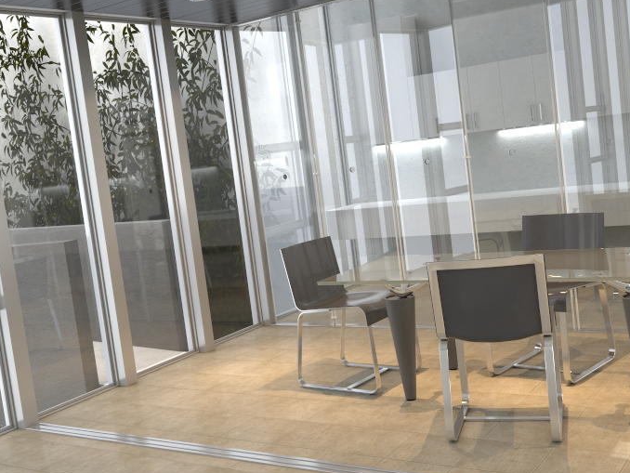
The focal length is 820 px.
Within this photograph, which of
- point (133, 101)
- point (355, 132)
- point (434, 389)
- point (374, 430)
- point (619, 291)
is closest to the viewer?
point (374, 430)

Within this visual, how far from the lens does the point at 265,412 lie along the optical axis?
4.98 meters

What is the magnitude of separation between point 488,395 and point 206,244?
9.71 feet

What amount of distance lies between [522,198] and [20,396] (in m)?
3.73

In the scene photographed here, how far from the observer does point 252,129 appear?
7.28 m

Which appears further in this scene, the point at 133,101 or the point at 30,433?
the point at 133,101

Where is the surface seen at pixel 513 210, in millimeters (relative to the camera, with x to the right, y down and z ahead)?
(1446, -191, 6122)

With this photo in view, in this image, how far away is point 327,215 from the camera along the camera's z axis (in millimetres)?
6942

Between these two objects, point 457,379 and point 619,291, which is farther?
point 619,291

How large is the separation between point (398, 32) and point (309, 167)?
1.33 metres

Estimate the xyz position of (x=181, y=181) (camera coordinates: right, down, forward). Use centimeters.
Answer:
(-107, -44, 655)

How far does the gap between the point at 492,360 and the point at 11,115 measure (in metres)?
3.45

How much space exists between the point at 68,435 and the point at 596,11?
4379mm

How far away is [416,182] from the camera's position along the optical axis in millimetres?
6504

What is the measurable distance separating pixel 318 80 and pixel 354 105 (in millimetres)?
386

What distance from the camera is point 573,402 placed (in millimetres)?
4551

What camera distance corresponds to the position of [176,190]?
21.6ft

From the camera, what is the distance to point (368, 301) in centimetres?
532

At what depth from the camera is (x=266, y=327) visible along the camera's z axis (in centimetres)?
740

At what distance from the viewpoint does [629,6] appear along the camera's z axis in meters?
5.49

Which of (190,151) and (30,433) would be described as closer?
(30,433)

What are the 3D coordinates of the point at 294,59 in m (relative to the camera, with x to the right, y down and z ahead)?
(-0.18, -1.48, 6.88)

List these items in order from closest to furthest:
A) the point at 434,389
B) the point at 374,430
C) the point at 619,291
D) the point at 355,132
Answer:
1. the point at 374,430
2. the point at 434,389
3. the point at 619,291
4. the point at 355,132
